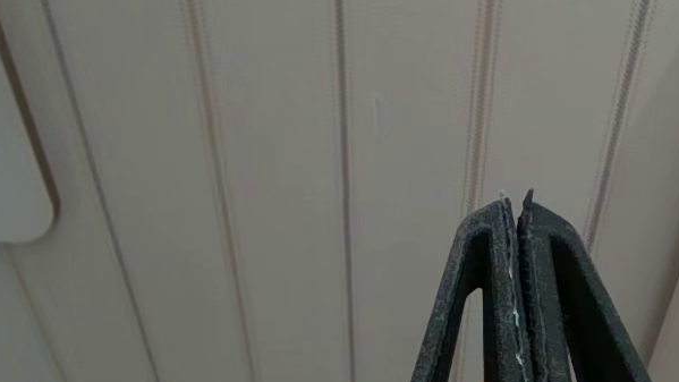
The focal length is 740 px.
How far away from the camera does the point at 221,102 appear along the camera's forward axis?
2.081 feet

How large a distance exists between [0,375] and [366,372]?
0.414 metres

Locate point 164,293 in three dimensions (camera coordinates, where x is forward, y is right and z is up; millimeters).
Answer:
(765, -171, -103)

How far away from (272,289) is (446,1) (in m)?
0.335

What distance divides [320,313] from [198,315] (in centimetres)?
12.6

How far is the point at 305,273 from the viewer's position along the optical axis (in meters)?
0.723

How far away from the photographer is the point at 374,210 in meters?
0.668

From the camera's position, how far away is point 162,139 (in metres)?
0.663

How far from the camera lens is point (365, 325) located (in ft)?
2.455

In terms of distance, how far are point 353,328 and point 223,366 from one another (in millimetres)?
159

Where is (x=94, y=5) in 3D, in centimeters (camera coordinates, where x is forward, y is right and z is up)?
(60.7, -18.3, 14.0)

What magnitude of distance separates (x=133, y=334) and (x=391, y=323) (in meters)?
0.275

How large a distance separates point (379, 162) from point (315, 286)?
0.518 ft

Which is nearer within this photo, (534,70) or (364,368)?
(534,70)

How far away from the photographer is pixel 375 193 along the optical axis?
659 millimetres

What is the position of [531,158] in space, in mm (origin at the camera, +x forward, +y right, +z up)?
(614, 163, 28)

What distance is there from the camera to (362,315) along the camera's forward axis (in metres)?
0.743

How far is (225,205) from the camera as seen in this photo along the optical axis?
69.3 centimetres

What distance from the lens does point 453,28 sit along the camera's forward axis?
56.5 centimetres

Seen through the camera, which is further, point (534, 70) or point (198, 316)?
point (198, 316)
